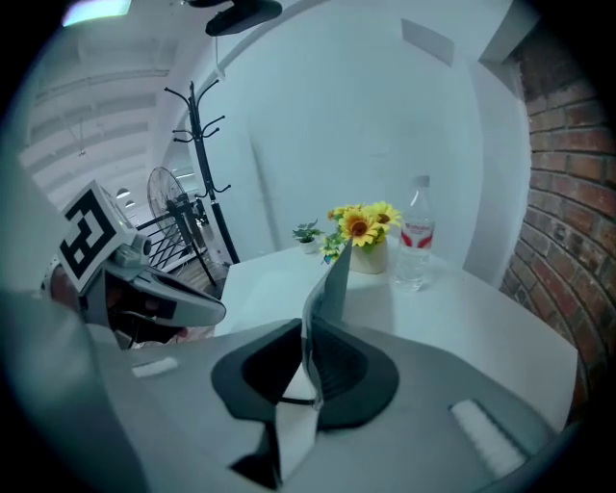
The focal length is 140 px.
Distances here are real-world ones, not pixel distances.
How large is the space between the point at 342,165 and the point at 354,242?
54.0 cm

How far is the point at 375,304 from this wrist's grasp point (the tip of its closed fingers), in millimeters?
213

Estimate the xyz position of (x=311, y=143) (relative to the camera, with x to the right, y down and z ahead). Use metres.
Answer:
(0.024, -0.541, 0.675)

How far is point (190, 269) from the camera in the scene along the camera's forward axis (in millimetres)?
2155

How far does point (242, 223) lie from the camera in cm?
130.2

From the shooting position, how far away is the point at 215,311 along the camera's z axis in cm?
13.5

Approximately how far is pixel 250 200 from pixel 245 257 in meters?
0.695

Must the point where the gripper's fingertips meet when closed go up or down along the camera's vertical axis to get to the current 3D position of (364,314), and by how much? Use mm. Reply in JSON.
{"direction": "down", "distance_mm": 70}

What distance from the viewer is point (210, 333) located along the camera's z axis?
104.2cm

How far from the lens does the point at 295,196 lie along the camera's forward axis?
874mm

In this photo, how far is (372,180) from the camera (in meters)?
0.606

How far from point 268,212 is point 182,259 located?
2548 millimetres

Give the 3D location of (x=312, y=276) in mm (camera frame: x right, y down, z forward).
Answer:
(14, 80, 377)

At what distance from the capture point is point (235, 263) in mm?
917

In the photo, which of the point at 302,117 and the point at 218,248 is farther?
the point at 218,248

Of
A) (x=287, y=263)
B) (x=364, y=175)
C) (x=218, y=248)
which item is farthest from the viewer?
(x=218, y=248)

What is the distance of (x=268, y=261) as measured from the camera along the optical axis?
0.489 m

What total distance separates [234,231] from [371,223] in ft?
4.817

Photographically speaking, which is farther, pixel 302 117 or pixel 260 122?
pixel 260 122

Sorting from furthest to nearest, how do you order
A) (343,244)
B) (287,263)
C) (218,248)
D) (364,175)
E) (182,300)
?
(218,248), (364,175), (287,263), (343,244), (182,300)

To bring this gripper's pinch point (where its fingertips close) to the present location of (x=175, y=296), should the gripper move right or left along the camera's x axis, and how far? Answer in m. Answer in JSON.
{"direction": "left", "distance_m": 0.114}

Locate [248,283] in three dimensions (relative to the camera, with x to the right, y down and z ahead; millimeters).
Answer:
(-163, 104, 387)

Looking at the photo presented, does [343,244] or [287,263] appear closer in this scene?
[343,244]

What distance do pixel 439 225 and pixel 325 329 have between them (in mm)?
716

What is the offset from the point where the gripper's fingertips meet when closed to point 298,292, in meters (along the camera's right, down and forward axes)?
(-0.012, 0.054, 0.224)

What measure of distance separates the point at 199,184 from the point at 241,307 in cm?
190.5

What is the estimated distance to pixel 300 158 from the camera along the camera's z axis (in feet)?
2.435
